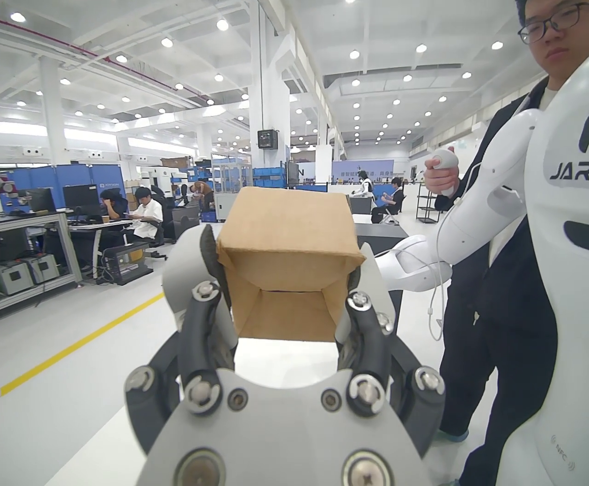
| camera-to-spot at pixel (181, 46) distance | 4.25 metres |
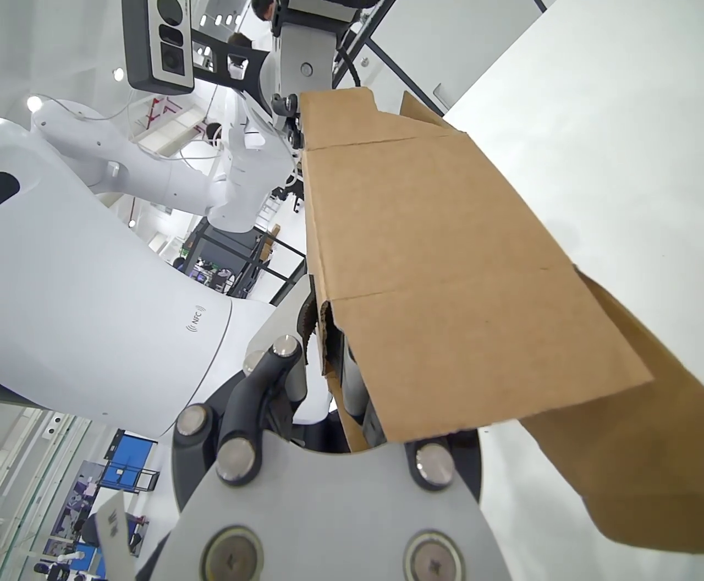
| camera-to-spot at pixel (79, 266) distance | 0.27 metres |
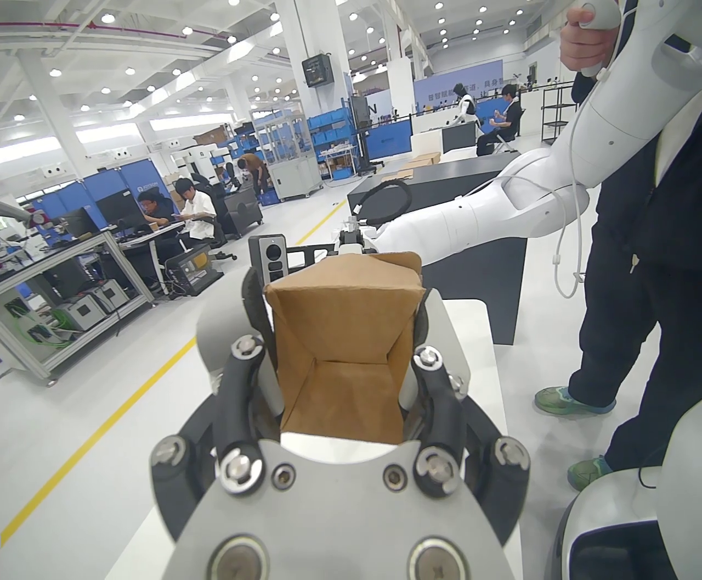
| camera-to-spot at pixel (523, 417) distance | 1.08 metres |
